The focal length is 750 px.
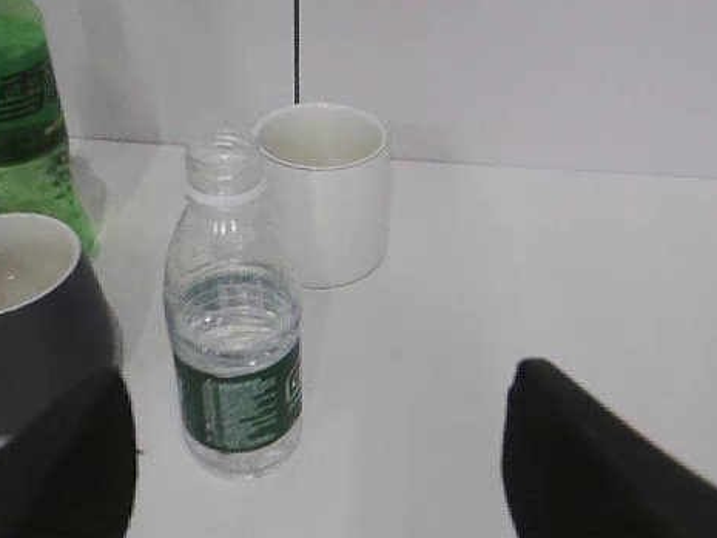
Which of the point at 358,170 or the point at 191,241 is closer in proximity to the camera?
the point at 191,241

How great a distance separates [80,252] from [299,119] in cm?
18.4

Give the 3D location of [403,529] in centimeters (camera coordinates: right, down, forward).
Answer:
(1.8, 10.9, 31.8)

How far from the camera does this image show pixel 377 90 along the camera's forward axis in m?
0.56

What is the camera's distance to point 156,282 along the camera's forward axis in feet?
1.42

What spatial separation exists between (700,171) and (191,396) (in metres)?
0.42

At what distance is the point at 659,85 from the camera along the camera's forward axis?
1.742ft

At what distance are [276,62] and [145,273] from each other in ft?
0.67

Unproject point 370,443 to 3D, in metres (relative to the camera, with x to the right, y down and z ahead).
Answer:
(0.006, 0.080, 0.350)

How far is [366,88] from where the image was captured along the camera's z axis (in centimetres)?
55.9

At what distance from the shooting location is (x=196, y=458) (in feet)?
1.10

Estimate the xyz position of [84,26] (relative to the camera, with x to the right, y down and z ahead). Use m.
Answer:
(-0.203, -0.180, 0.556)

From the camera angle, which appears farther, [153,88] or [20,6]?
[153,88]

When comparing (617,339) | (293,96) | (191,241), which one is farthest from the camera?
(293,96)

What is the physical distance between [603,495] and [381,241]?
0.37 metres

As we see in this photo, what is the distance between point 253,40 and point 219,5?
0.110ft

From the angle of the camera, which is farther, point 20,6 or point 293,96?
point 293,96

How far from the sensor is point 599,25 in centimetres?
51.1

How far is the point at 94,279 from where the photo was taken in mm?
365

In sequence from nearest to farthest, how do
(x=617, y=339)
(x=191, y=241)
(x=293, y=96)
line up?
(x=191, y=241) → (x=617, y=339) → (x=293, y=96)

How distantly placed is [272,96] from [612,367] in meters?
0.32

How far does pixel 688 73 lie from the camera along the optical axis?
0.52m

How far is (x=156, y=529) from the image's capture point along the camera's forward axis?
0.32 m
